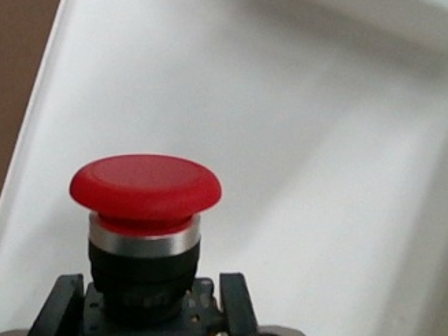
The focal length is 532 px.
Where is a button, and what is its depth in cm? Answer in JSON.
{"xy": [145, 188], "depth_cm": 13.1}
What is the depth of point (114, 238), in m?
0.128
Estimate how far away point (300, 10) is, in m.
0.212
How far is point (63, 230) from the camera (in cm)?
20.8
